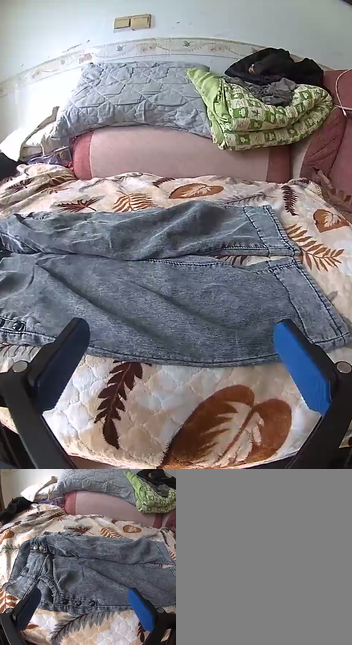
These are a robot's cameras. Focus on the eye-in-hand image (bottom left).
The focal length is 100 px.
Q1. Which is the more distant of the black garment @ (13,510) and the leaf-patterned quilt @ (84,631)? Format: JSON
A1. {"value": "black garment"}

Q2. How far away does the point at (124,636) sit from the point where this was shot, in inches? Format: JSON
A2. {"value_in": 6.9}

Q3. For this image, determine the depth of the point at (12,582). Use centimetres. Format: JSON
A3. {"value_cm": 21.6}

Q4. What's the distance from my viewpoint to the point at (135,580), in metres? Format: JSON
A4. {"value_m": 0.285}

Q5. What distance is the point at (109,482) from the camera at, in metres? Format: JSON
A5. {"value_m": 0.543}

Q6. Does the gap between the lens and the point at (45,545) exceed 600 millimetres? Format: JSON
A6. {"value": false}

